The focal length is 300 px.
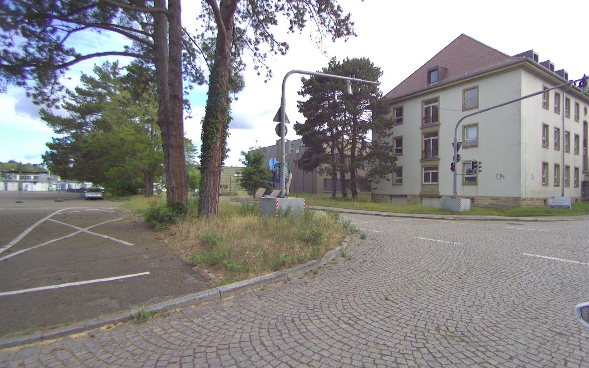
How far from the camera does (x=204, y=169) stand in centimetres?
1051

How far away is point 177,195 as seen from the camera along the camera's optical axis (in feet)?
35.5

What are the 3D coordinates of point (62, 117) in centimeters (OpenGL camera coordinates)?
(-3009, 844, -3875)

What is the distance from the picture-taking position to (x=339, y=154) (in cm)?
4021

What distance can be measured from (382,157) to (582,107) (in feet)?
81.5

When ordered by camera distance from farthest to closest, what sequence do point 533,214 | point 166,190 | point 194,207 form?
1. point 533,214
2. point 194,207
3. point 166,190

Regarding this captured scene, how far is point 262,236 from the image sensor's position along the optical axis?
26.5 feet

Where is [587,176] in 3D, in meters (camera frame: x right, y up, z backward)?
(35.65, 1.15, -37.05)

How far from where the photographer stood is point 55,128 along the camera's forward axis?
132 ft

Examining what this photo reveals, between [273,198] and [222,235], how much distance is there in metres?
4.52

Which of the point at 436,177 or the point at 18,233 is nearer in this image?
the point at 18,233

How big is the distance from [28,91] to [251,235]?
36.9 feet

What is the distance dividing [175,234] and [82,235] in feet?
7.75

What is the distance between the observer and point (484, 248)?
7826 millimetres

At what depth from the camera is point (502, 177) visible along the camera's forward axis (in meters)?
26.7

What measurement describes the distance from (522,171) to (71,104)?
53240mm

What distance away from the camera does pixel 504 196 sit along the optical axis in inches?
1044

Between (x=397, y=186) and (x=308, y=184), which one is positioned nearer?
(x=397, y=186)

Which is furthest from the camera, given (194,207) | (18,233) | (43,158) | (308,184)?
(308,184)

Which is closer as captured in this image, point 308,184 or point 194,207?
point 194,207

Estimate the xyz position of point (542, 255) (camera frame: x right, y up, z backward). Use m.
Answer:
(5.64, -1.54, -6.92)

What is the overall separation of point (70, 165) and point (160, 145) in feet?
112

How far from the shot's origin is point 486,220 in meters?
15.0
